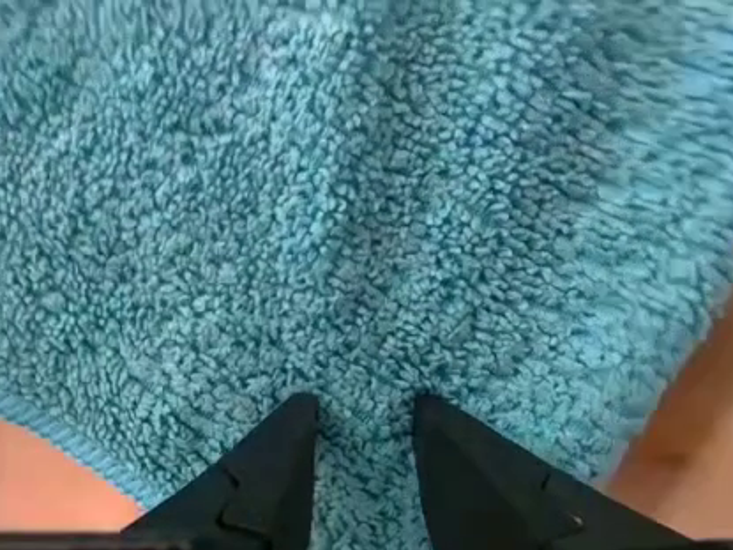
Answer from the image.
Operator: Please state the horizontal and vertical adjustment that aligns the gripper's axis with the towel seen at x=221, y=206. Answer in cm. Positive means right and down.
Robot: (-3.0, -3.9)
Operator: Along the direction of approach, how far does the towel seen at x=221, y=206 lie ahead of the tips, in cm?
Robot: 1.7
